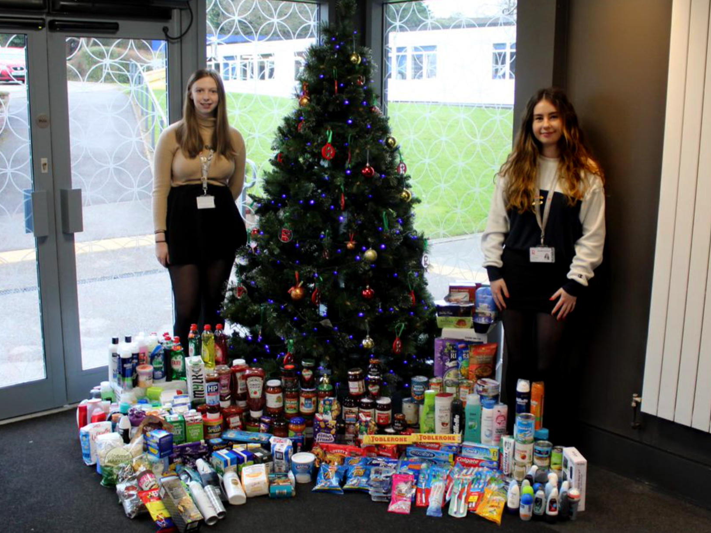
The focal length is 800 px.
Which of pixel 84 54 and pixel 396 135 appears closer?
pixel 84 54

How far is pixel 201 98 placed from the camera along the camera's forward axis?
3930 millimetres

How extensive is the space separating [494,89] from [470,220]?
0.72m

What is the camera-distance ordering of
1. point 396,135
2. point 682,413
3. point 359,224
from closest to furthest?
point 682,413, point 359,224, point 396,135

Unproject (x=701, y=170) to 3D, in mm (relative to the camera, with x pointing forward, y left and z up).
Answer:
(3024, -1294, 358)

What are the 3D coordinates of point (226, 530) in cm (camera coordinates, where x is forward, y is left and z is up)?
(301, 48, -99)

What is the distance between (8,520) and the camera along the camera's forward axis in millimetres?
3047

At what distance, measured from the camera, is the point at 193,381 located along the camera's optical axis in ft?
12.2

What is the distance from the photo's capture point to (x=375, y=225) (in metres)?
3.93

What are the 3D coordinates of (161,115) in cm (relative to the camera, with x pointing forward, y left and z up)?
(428, 103, 81)

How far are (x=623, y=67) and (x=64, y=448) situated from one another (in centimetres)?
299

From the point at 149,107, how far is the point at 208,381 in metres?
1.53

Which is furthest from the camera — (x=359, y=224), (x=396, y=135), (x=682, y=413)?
(x=396, y=135)

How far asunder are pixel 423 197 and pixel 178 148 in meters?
1.44

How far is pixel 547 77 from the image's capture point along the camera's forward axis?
11.6 feet

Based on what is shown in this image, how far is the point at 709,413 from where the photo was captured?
3112 millimetres

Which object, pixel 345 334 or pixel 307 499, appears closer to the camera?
pixel 307 499

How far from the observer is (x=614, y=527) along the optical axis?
121 inches

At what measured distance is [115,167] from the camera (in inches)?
164

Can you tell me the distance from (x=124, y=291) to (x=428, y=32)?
87.0 inches

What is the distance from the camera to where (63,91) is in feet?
12.8

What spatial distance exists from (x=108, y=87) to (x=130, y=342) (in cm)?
129

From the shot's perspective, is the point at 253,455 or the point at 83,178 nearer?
the point at 253,455
